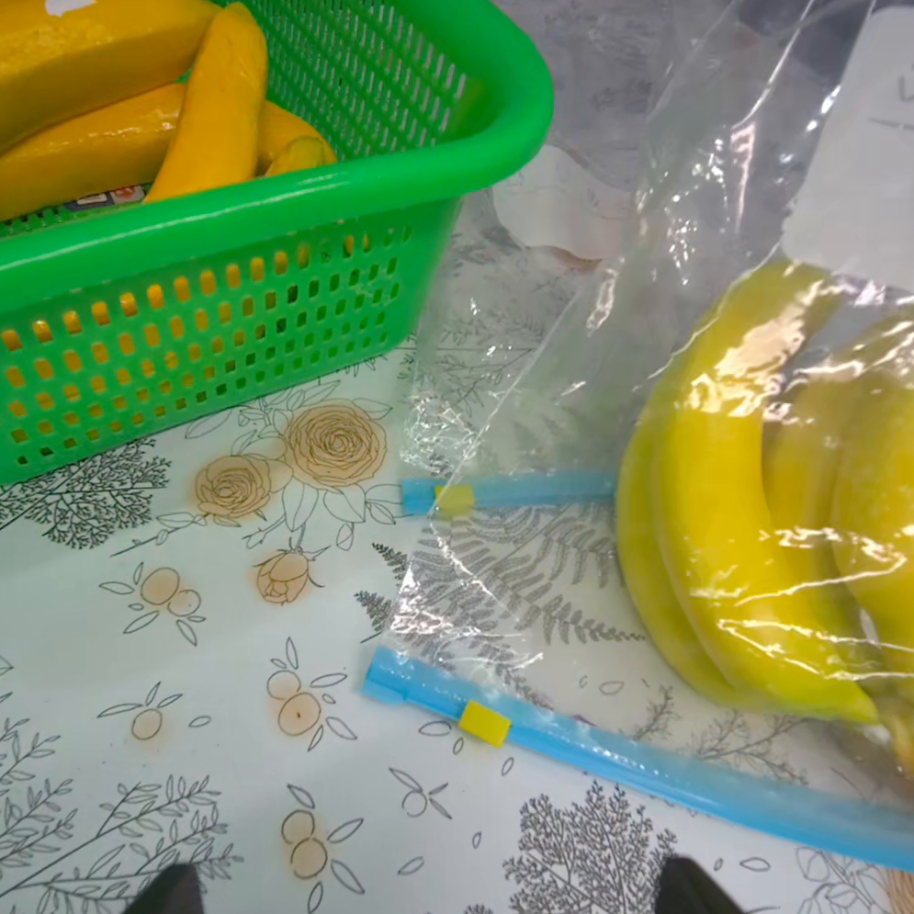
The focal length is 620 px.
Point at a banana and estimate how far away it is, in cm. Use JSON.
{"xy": [750, 605], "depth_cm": 17.1}
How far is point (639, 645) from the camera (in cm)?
21.0
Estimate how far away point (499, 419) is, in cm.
25.5
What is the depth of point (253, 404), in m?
0.244
